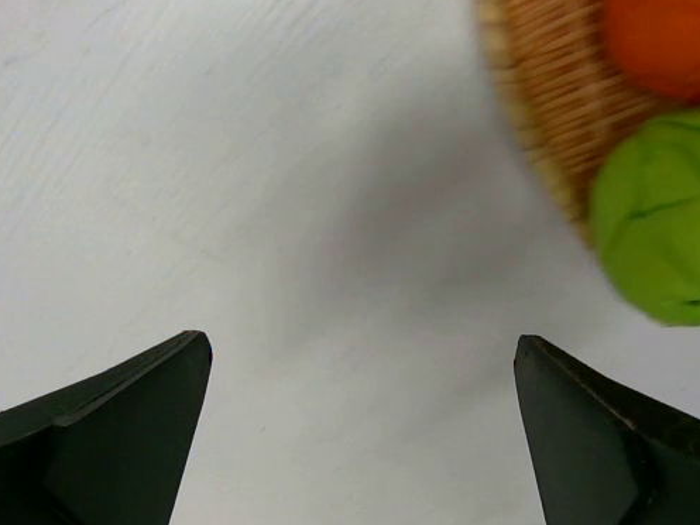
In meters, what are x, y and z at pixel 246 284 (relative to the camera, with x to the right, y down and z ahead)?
(-0.050, 0.011, 0.269)

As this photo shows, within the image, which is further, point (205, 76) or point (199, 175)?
point (199, 175)

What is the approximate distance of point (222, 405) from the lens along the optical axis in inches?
12.15

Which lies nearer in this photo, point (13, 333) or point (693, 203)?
point (693, 203)

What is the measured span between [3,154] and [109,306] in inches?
3.27

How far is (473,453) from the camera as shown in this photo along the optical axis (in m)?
0.309

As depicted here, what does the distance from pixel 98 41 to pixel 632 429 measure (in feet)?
0.751

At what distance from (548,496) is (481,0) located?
151mm

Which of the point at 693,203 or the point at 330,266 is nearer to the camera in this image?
the point at 693,203

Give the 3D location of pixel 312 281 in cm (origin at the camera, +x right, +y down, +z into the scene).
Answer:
(-1.7, 0.9, 26.4)

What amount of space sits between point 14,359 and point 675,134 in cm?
32.7

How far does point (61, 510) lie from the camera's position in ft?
0.280

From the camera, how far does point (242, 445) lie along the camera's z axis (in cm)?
32.2

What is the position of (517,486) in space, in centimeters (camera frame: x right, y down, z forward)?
(9.9, 13.3, 31.8)

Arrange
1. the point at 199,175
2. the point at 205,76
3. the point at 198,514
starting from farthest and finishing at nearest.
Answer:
1. the point at 198,514
2. the point at 199,175
3. the point at 205,76

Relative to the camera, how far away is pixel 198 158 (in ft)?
0.792

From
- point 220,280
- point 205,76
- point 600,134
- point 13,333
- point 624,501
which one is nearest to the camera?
point 624,501

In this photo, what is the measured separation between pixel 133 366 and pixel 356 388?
0.188 m

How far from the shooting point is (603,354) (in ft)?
0.880

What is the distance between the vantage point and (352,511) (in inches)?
13.46

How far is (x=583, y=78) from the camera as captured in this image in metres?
0.197

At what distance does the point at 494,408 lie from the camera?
0.956 feet

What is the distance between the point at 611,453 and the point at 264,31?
7.50 inches
